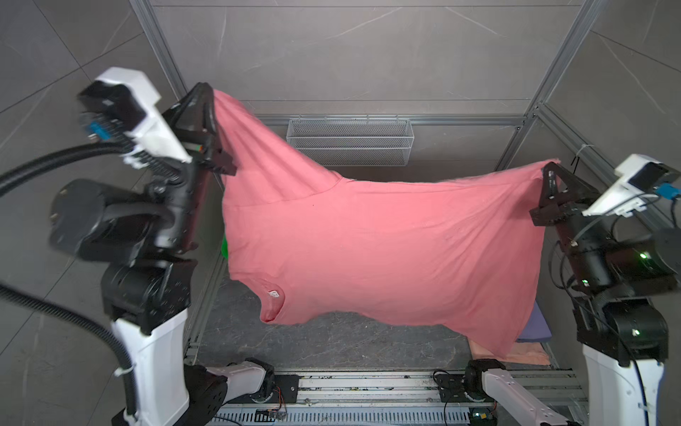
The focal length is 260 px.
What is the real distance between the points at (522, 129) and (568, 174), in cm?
66.7
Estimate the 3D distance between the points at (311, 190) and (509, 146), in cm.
95.8
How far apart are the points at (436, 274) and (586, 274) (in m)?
0.234
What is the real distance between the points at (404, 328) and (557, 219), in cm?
59.7
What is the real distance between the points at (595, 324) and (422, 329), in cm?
58.0
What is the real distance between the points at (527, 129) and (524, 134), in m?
0.022
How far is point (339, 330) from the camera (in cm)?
85.8
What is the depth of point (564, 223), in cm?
39.3
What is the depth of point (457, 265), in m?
0.541
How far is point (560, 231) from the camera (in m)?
0.399
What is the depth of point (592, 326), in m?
0.339
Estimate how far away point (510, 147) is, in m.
1.013
